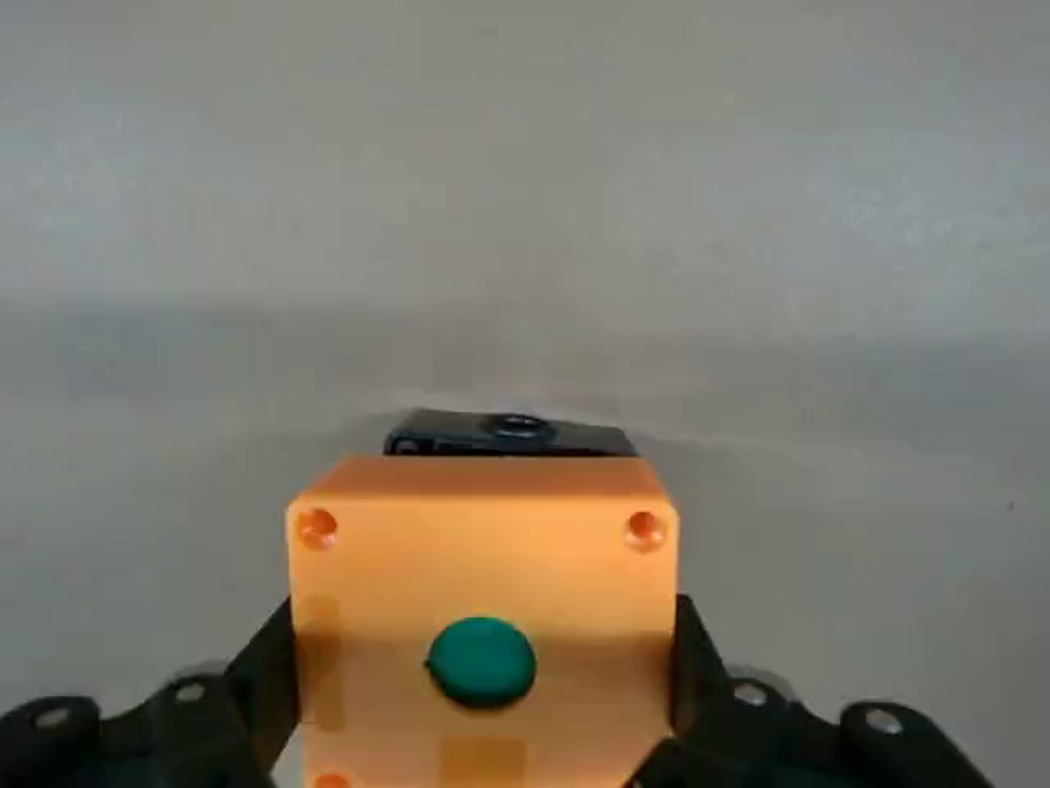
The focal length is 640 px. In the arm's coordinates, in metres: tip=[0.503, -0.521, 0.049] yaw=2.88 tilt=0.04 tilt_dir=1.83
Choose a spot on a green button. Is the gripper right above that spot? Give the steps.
Green button: pixel (479, 662)
Spot straight below the gripper: (494, 609)
Offset right in the picture: about 0.000 m
Offset up in the picture: about 0.005 m (measured parallel to the ground, though from here the point appears below the landing spot)
Picture right, in the arm's axes = (cos(yaw), sin(yaw)) = (cos(2.88), sin(2.88)) = (-0.966, 0.259)
Picture up, in the arm's axes = (-sin(yaw), cos(yaw)) = (-0.259, -0.966)
Move = offset right * picture right + offset up * picture up = 0.000 * (-0.966, 0.259) + 0.005 * (-0.259, -0.966) = (-0.001, -0.005) m
New position = tip + move = (0.503, -0.521) + (-0.001, -0.005) = (0.502, -0.526) m
Distance to move = sqrt((-0.001)^2 + (-0.005)^2) = 0.005 m
Lined up (within 0.02 m)? 0.005 < 0.02, so yes
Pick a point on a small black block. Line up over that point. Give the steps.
Small black block: pixel (511, 434)
Spot straight below the gripper: (494, 609)
Offset right in the picture: about 0.004 m
Offset up in the picture: about 0.037 m
Picture right, in the arm's axes = (cos(yaw), sin(yaw)) = (cos(2.88), sin(2.88)) = (-0.966, 0.259)
Picture up, in the arm's axes = (-sin(yaw), cos(yaw)) = (-0.259, -0.966)
Move = offset right * picture right + offset up * picture up = 0.004 * (-0.966, 0.259) + 0.037 * (-0.259, -0.966) = (-0.013, -0.035) m
New position = tip + move = (0.503, -0.521) + (-0.013, -0.035) = (0.490, -0.556) m
Distance to move = sqrt((-0.013)^2 + (-0.035)^2) = 0.037 m
Lined up already (within 0.02 m)? 0.037 >= 0.02, so no
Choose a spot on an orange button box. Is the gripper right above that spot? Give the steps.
Orange button box: pixel (479, 550)
Spot straight below the gripper: (494, 609)
Offset right in the picture: about 0.000 m
Offset up in the picture: about 0.028 m
Picture right, in the arm's axes = (cos(yaw), sin(yaw)) = (cos(2.88), sin(2.88)) = (-0.966, 0.259)
Picture up, in the arm's axes = (-sin(yaw), cos(yaw)) = (-0.259, -0.966)
Move = offset right * picture right + offset up * picture up = 0.000 * (-0.966, 0.259) + 0.028 * (-0.259, -0.966) = (-0.007, -0.027) m
New position = tip + move = (0.503, -0.521) + (-0.007, -0.027) = (0.496, -0.548) m
Distance to move = sqrt((-0.007)^2 + (-0.027)^2) = 0.028 m
Lined up (within 0.02 m)? 0.028 >= 0.02, so no
